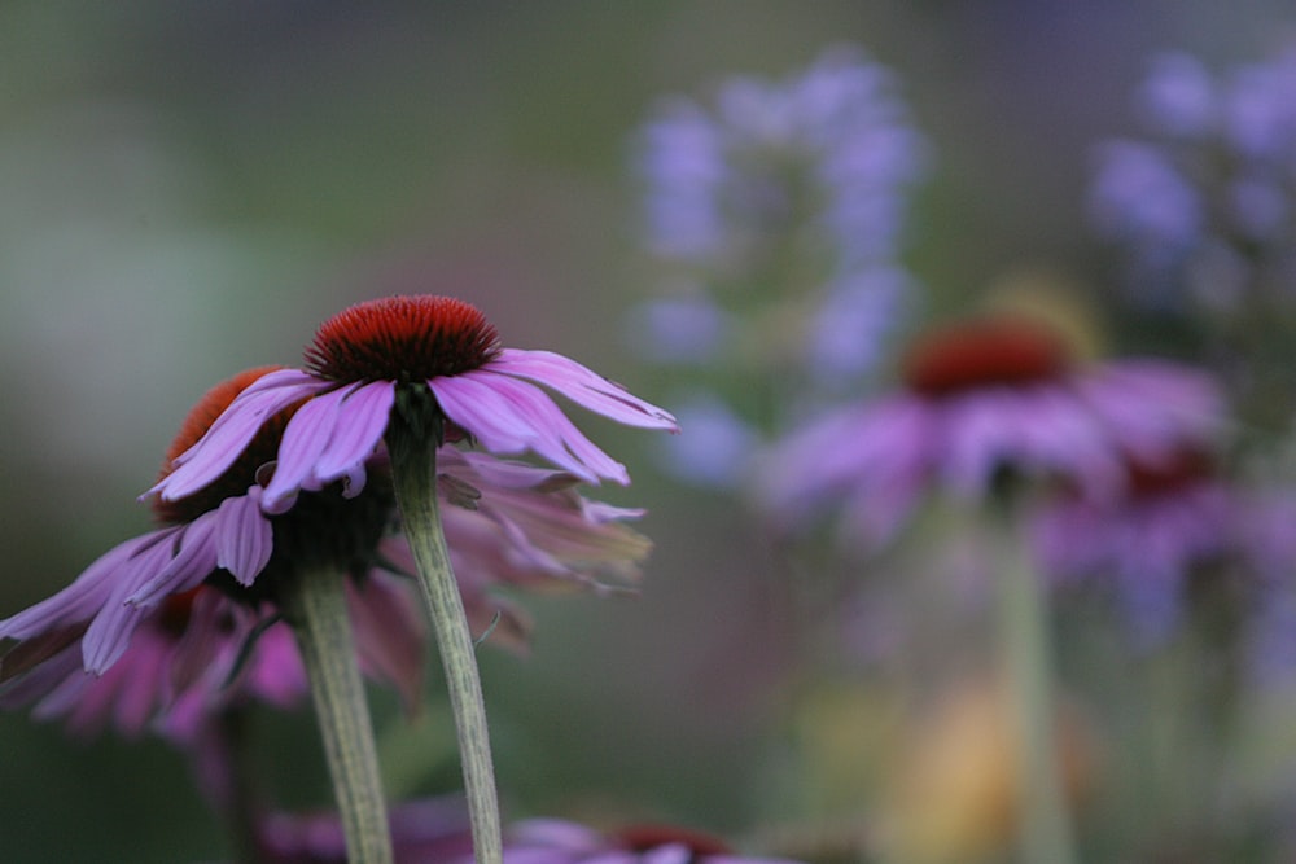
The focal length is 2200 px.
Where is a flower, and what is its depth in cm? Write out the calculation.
Pixel: (410, 365)
Edge pixels: (149, 490), (670, 416)
Span in the image = sqrt((670 - 149)^2 + (490 - 416)^2) = 526 px
Actual span ≈ 8.3 cm
Distance from the camera = focal length * actual span / span in the image = 2200 * 8.3 / 526 = 34.7 cm
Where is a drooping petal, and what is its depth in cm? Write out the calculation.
Pixel: (526, 421)
Edge pixels: (433, 380), (627, 478)
Span in the image = sqrt((627 - 433)^2 + (478 - 380)^2) = 217 px
Actual span ≈ 3.4 cm
Distance from the camera = focal length * actual span / span in the image = 2200 * 3.4 / 217 = 34.5 cm
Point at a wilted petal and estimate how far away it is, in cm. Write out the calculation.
Pixel: (303, 446)
Edge pixels: (268, 508), (335, 390)
Span in the image = sqrt((335 - 268)^2 + (508 - 390)^2) = 136 px
Actual span ≈ 2.0 cm
Distance from the camera = focal length * actual span / span in the image = 2200 * 2.0 / 136 = 32.4 cm
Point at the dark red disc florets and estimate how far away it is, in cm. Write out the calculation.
Pixel: (402, 341)
Edge pixels: (306, 349), (495, 333)
Span in the image = sqrt((495 - 306)^2 + (349 - 333)^2) = 190 px
Actual span ≈ 3.1 cm
Distance from the camera = focal length * actual span / span in the image = 2200 * 3.1 / 190 = 35.9 cm
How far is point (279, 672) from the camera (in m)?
0.46
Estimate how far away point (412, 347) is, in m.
0.36
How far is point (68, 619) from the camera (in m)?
0.36
